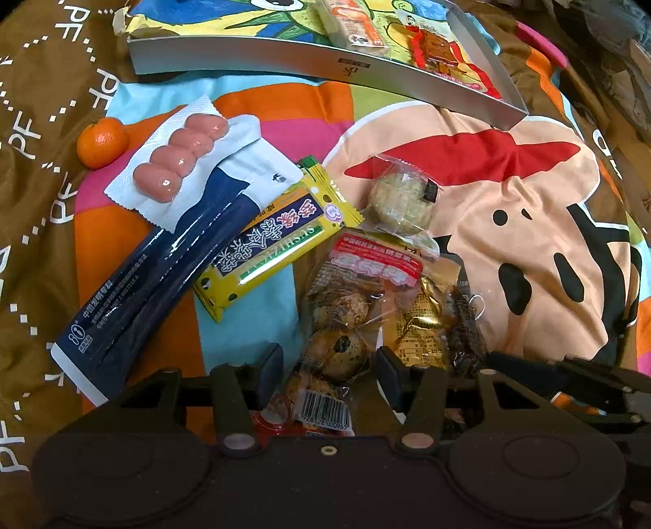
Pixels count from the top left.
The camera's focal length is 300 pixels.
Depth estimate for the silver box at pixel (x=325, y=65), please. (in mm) Looks like 182 millimeters.
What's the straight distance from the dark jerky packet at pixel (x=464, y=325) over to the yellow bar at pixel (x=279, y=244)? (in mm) Close to 126 millimeters.
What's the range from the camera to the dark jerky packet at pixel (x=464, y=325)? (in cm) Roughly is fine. About 18 centimeters from the camera.
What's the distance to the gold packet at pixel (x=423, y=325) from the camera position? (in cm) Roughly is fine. Somewhere near 17 centimeters.
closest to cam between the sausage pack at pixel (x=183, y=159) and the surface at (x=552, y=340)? The sausage pack at pixel (x=183, y=159) is nearer.
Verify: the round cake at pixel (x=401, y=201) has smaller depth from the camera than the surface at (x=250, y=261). no
